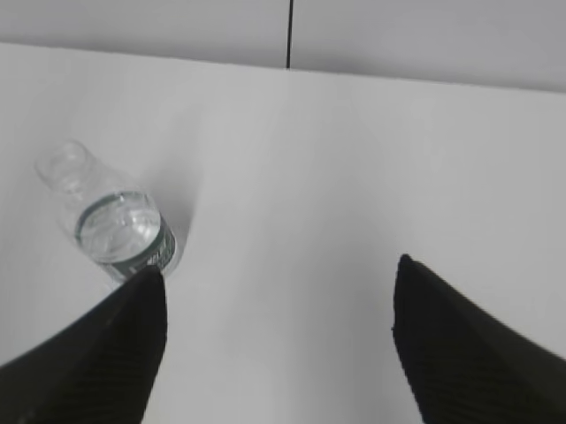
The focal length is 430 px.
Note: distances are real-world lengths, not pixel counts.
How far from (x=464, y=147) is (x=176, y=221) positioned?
0.303m

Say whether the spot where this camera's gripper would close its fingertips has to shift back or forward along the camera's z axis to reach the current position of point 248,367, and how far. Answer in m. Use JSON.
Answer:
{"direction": "forward", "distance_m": 0.228}

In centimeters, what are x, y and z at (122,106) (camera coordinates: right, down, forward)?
(-17.6, -9.7, 47.2)

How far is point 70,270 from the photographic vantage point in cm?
38.4

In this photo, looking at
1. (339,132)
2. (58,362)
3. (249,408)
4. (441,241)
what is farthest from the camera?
(339,132)

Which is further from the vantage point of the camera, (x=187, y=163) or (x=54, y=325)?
(x=187, y=163)

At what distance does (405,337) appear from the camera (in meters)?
0.112

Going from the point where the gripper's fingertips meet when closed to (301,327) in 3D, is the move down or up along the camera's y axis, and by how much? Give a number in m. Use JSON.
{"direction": "down", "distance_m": 0.084}

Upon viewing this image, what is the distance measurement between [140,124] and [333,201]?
22.0cm

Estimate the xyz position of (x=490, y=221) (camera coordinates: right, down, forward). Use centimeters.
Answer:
(19.5, 2.4, 41.5)

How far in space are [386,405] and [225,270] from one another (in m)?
0.170

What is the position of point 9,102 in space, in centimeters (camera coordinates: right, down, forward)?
(-29.7, -10.1, 47.1)

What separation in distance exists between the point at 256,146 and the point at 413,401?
10.72 inches

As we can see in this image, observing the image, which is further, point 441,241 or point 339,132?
point 339,132

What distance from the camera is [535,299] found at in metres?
0.379

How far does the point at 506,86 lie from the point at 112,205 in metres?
0.466

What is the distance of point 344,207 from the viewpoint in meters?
0.419

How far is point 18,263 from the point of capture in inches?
15.20

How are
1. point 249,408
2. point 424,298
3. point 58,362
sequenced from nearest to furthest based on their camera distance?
point 58,362
point 424,298
point 249,408

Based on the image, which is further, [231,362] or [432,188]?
[432,188]

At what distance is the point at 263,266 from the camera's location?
38.9cm

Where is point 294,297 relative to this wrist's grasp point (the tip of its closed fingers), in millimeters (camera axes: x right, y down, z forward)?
(10, 62, 255)

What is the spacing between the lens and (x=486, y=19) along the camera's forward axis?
44.4 centimetres

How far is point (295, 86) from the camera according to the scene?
492mm

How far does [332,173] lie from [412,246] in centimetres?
10.5

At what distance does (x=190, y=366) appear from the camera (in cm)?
34.9

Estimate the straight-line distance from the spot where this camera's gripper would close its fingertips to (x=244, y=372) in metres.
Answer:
0.256
